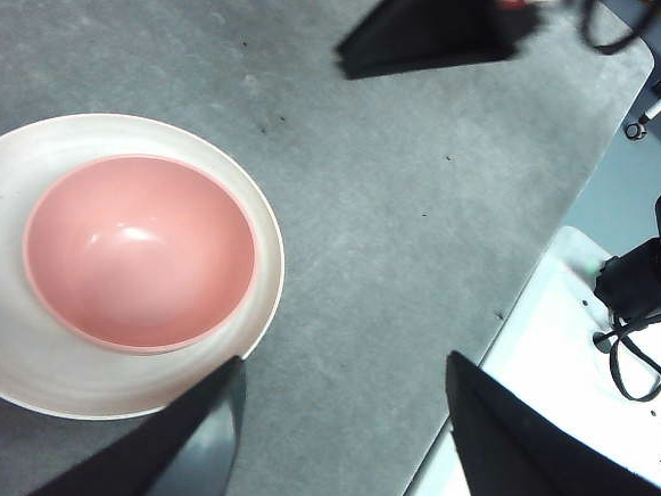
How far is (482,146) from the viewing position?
0.527 metres

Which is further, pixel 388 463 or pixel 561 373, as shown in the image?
pixel 561 373

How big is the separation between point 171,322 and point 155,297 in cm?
2.0

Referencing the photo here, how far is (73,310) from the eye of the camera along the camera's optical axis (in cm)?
30.1

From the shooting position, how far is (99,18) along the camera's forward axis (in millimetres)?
422

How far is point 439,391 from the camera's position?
0.377 metres

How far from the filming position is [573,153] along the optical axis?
1.907ft

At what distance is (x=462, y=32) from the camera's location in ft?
0.772

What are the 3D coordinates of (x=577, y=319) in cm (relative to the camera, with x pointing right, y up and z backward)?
(21.9, -6.3, -45.4)

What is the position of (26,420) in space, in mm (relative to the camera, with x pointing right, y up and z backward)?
(-162, -92, -283)

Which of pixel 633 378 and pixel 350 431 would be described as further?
pixel 633 378

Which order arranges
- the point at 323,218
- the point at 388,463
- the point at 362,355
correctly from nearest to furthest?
the point at 388,463, the point at 362,355, the point at 323,218

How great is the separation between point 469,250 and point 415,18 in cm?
26.2

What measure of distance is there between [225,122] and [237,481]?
0.264 meters

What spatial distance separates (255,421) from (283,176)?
0.188 metres

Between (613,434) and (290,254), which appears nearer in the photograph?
(290,254)

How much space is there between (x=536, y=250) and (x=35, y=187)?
406 millimetres

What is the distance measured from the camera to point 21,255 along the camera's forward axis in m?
0.285

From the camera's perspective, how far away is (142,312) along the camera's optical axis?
1.064ft

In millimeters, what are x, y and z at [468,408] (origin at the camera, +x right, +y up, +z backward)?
(27, -32, -102)

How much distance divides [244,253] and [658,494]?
28.2 centimetres

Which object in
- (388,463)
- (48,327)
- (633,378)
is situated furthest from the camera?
(633,378)

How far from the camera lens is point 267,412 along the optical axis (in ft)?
1.074
